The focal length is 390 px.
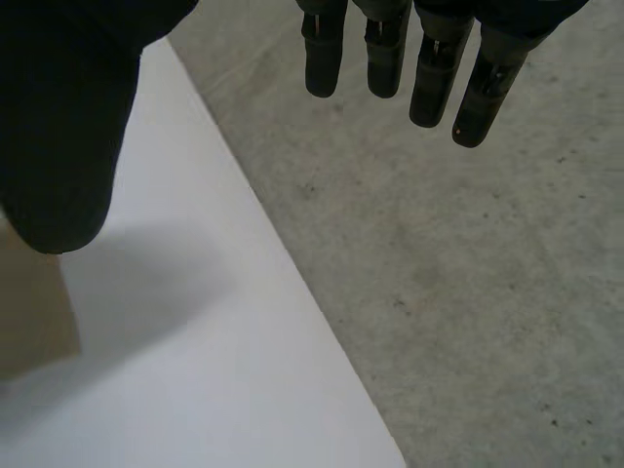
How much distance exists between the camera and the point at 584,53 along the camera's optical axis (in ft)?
1.449

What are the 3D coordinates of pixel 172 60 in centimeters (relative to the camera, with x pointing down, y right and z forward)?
(-24.8, -19.9, 55.7)

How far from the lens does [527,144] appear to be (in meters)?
0.469

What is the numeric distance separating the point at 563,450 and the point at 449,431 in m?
0.141

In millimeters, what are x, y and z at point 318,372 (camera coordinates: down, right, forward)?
(179, 12, 482)

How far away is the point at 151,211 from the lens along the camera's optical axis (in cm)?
37.5

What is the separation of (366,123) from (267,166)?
0.152 metres

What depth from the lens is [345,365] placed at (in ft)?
1.801

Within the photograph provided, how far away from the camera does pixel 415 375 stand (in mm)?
542

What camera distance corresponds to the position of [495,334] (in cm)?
50.7

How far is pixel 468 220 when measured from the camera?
49.9 centimetres

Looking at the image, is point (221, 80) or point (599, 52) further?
point (221, 80)

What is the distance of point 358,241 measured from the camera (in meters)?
0.540

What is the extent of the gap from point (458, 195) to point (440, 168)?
0.140ft

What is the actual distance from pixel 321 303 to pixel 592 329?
1.141 ft

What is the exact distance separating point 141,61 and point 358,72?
0.284 meters

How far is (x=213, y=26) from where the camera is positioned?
556mm

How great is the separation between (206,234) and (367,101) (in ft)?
0.901

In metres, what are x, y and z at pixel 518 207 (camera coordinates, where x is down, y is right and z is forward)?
(-0.030, 0.264, 0.481)
